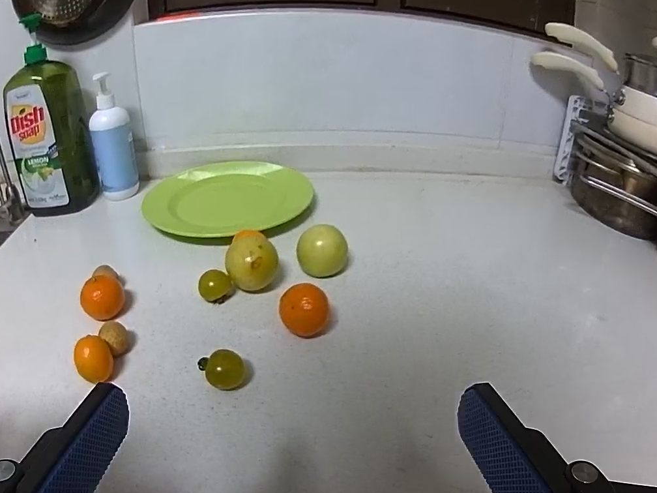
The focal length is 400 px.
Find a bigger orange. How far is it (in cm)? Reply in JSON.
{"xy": [100, 291], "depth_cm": 32.2}
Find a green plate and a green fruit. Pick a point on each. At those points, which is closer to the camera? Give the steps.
Green plate: pixel (213, 201), depth ≈ 52.2 cm
Green fruit: pixel (321, 250), depth ≈ 37.0 cm
Comparison: 37.0 < 52.2
Closer to the camera: green fruit
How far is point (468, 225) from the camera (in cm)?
47.8
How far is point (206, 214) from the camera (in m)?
0.495
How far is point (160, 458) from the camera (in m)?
0.228
